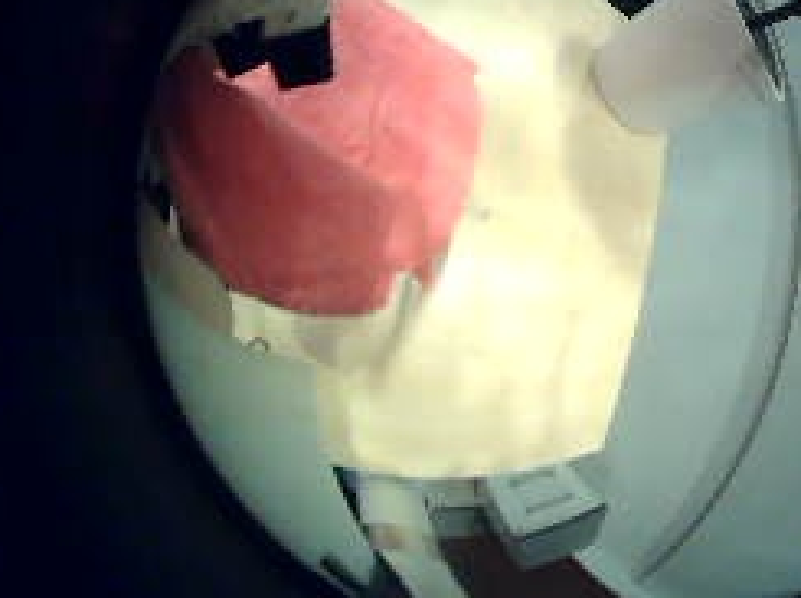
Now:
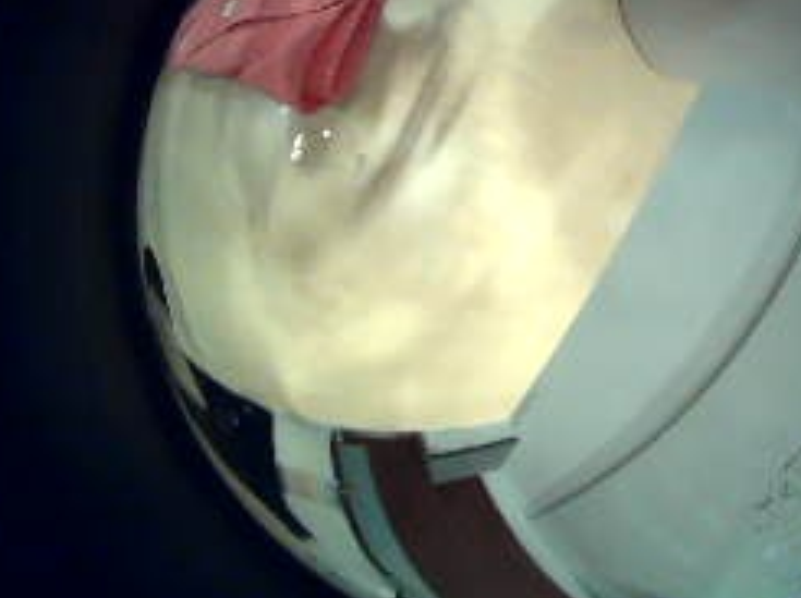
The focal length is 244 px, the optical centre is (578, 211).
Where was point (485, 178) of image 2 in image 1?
[561, 214]
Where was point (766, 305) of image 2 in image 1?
[797, 275]
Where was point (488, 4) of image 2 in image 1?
[539, 115]
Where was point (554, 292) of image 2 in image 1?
[619, 295]
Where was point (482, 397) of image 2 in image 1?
[581, 414]
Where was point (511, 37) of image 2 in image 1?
[556, 131]
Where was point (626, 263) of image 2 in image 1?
[665, 293]
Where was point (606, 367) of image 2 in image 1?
[680, 395]
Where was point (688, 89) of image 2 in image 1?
[661, 138]
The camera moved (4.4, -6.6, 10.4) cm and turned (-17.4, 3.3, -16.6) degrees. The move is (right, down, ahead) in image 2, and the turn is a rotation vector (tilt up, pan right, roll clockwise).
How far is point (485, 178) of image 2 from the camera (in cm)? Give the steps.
Same point in image 1: (561, 214)
Lens distortion: small
Without the rotation = (561, 214) rotated by (17.4, -3.3, 16.6) degrees = (557, 131)
Disparity in x = 557 - 485 = 72 px
Pixels from centre = 557 - 578 = -21 px
Depth = (focal length * move right - pixels from centre * move ahead) / disparity = (244 * 4.4 - (-21) * 10.4) / 72 = (1073.6 - (-218.4)) / 72 = 1292 / 72 = 17.9 cm
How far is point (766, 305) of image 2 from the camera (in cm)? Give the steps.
Same point in image 1: (797, 275)
Lens distortion: too large to triangulate
Depth ≈ 48.8 cm
